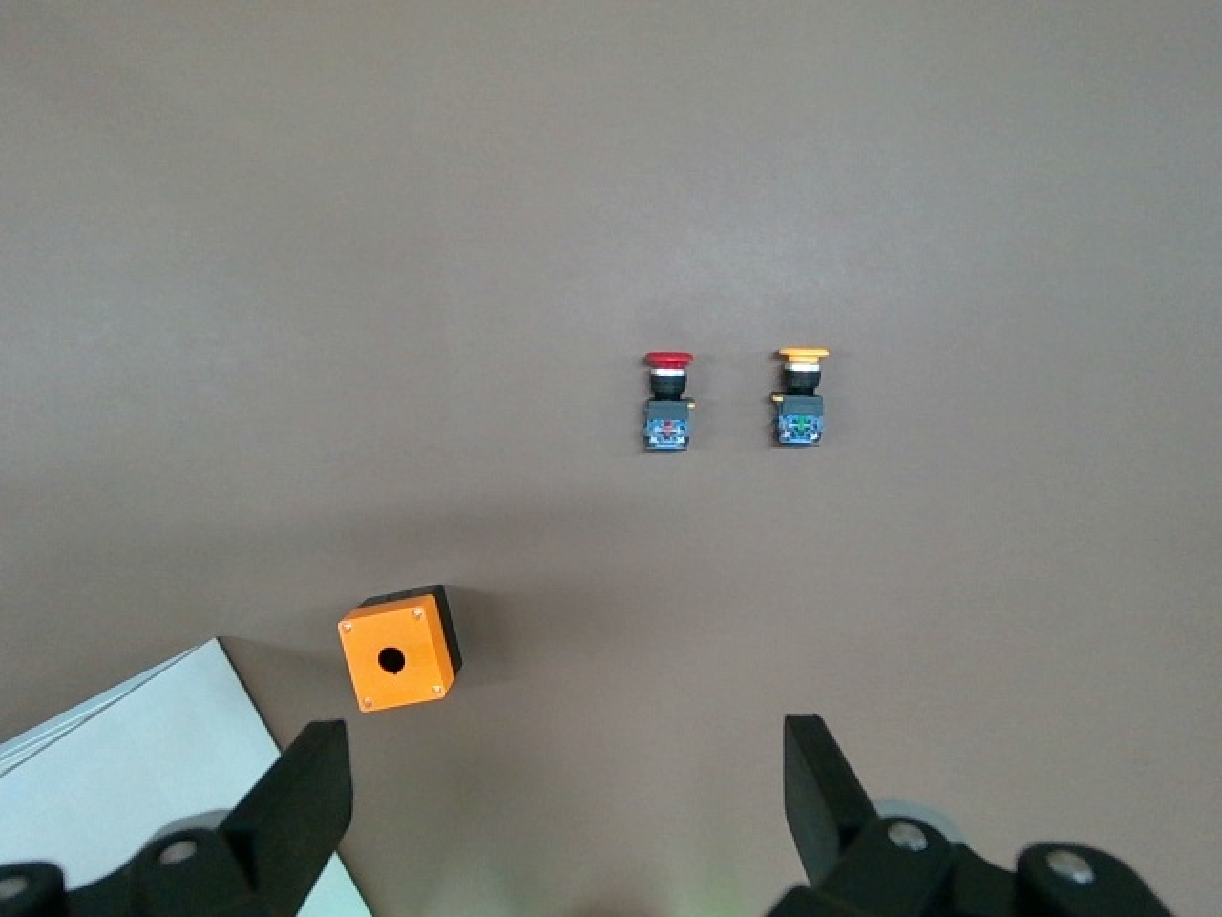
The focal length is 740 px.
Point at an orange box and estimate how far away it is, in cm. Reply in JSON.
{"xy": [401, 644], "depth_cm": 58.3}
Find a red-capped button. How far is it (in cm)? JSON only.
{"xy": [659, 358], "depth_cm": 58.8}
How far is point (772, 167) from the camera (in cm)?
58.7
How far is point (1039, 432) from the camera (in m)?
0.608
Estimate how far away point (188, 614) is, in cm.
65.1
